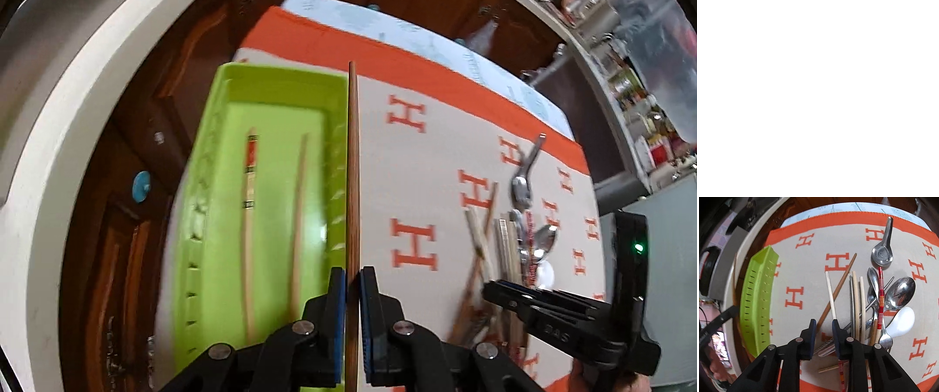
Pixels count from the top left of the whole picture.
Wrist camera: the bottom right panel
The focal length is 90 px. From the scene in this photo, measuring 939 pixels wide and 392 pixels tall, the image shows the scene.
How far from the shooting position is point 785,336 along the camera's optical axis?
179 millimetres

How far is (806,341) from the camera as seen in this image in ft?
0.26

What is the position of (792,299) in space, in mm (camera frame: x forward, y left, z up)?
(184, 63, 2)

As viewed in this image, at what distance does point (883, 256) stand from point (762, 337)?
30.7 cm

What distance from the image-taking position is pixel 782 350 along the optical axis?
0.07m

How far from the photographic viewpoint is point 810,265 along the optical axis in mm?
181

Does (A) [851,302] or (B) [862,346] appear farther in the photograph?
(A) [851,302]

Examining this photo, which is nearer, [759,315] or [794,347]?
[794,347]

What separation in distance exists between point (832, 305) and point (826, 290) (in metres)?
0.03

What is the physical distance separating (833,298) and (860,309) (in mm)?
48

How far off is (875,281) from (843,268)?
6.2 cm

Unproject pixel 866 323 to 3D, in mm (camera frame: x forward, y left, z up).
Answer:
(128, -67, -36)

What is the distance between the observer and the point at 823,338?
150mm

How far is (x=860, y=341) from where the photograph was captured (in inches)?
4.76

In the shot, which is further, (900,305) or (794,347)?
(900,305)

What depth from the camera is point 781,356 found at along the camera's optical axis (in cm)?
6.3

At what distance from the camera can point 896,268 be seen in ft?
0.39
